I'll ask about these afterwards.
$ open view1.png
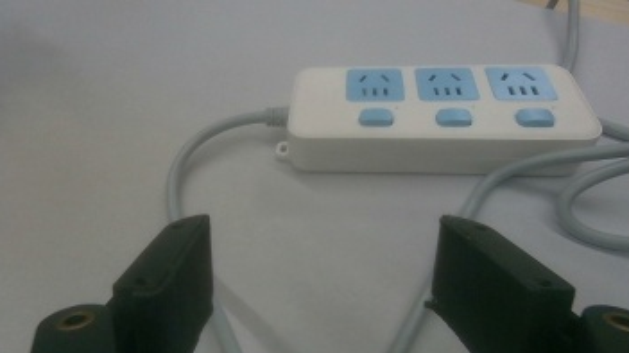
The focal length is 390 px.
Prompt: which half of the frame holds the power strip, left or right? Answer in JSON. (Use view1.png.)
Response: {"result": "right"}

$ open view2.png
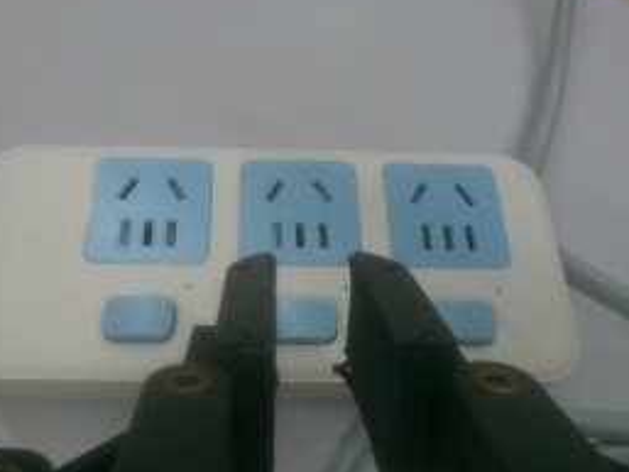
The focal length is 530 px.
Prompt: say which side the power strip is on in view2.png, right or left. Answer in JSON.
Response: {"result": "left"}

